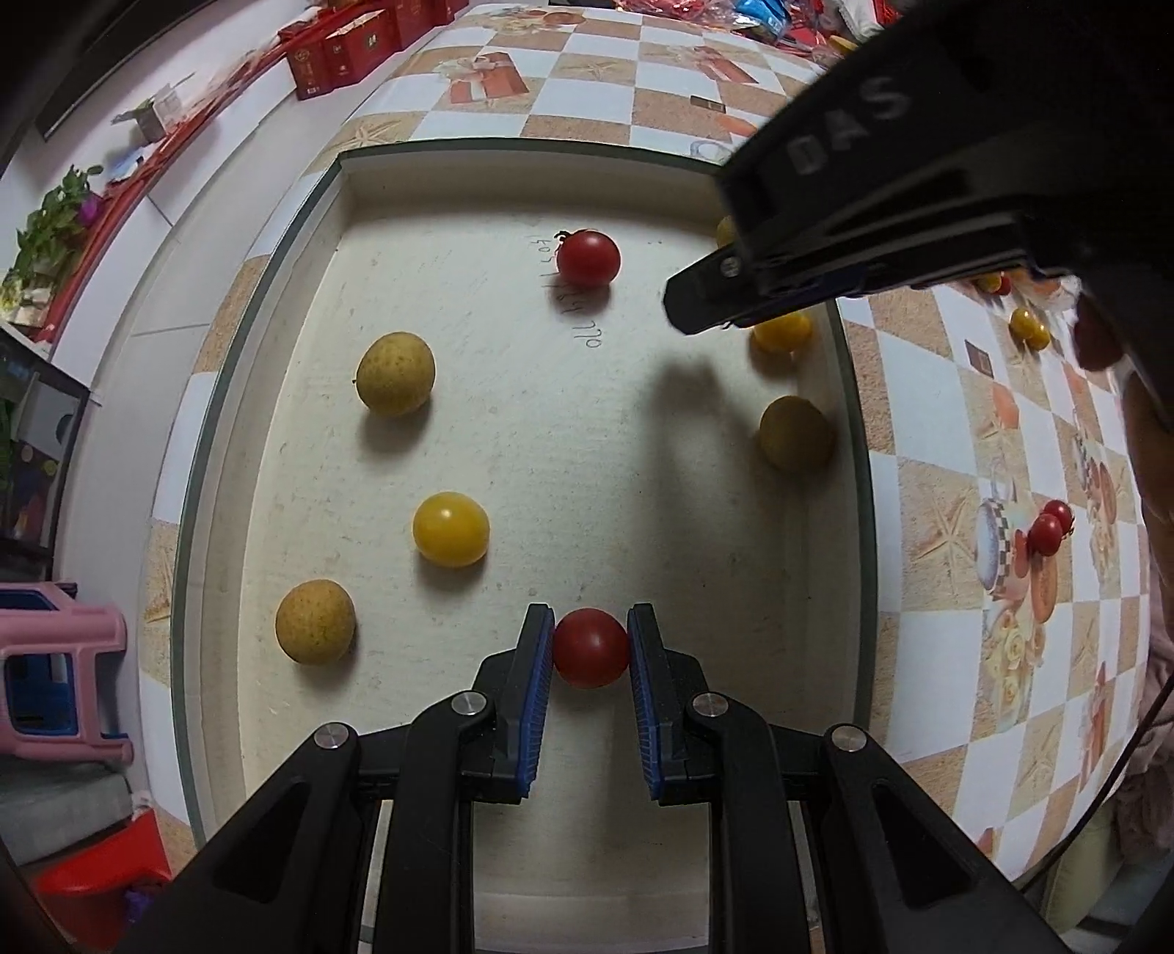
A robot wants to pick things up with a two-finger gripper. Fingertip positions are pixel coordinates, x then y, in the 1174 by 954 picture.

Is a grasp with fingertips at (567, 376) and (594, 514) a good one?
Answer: No

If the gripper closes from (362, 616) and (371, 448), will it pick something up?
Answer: No

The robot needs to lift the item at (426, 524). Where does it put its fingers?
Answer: [[412, 591], [499, 478]]

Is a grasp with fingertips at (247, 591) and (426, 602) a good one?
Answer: Yes

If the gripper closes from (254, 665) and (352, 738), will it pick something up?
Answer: No

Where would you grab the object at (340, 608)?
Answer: [[321, 547], [338, 696]]

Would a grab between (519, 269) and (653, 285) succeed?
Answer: Yes

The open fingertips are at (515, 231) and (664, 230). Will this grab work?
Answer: No

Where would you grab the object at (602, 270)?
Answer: [[530, 267], [643, 283]]

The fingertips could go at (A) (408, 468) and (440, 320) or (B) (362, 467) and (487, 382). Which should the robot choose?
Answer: A

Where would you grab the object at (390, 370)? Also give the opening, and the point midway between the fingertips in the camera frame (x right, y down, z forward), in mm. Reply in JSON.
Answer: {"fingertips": [[343, 430], [466, 352]], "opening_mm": 49, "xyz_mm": [-62, -37, 138]}

